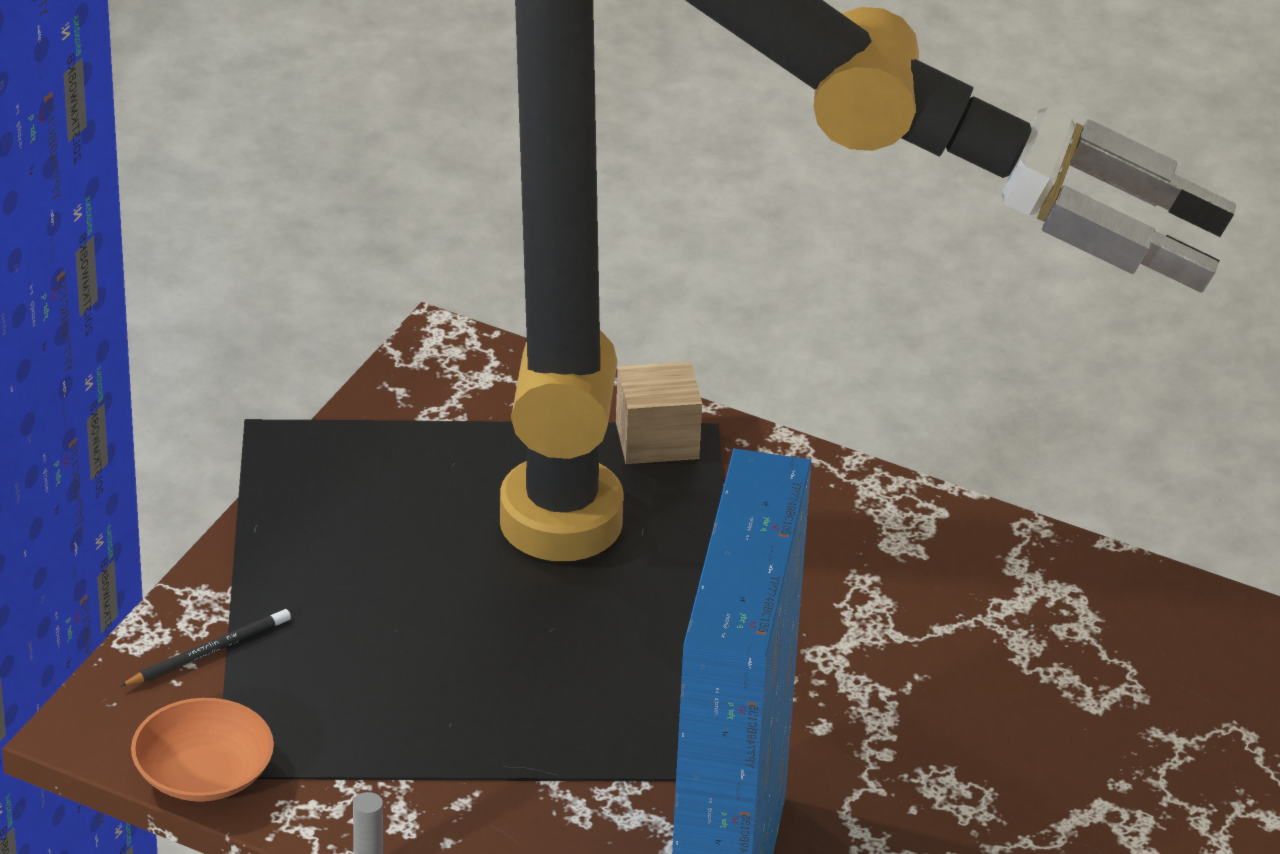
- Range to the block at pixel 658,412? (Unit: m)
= 3.09
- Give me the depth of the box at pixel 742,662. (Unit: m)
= 2.50
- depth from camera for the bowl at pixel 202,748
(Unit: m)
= 2.85
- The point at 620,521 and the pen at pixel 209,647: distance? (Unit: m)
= 0.33
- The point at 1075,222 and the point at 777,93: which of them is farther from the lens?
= point at 777,93
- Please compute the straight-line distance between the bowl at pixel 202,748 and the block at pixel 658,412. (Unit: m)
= 0.47
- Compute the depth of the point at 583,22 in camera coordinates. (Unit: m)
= 2.75
